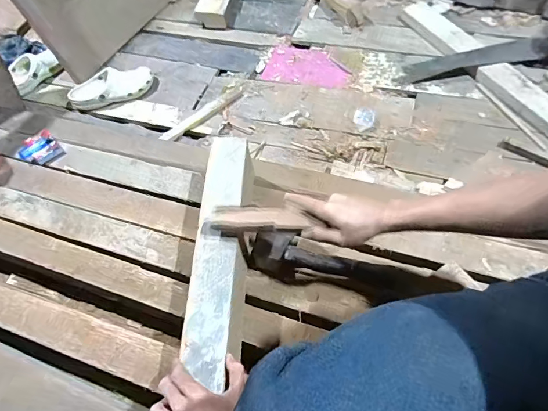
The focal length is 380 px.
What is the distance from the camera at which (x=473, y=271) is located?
0.71m

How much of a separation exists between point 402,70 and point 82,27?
1.14m

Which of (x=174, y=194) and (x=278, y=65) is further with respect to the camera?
(x=278, y=65)

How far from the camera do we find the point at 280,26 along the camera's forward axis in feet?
4.92

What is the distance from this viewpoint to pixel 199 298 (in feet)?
1.92

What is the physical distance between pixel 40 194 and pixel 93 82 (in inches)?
21.04

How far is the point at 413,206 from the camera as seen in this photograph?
1.710ft

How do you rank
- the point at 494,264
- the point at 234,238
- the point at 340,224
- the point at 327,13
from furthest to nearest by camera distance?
the point at 327,13
the point at 494,264
the point at 234,238
the point at 340,224

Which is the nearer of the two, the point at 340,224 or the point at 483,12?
the point at 340,224

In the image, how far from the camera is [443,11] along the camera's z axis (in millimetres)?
1437

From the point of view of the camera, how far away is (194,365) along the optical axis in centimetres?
53.6

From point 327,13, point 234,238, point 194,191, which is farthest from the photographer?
point 327,13

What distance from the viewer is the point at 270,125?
3.844 feet

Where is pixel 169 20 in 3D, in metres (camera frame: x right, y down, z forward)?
(-0.453, -0.802, 1.631)

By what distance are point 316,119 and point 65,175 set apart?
27.84 inches

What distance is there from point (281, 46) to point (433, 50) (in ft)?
1.79

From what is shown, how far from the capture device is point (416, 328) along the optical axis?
0.28 meters

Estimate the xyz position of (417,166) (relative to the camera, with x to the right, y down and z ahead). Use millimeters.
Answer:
(386, -105, 1011)

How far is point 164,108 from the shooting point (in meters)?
1.24

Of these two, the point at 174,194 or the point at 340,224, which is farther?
the point at 174,194

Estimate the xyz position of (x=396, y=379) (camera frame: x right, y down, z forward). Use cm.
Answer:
(7.7, 11.0, 23.8)

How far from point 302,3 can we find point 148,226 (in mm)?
1261

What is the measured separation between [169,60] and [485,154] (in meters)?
1.13
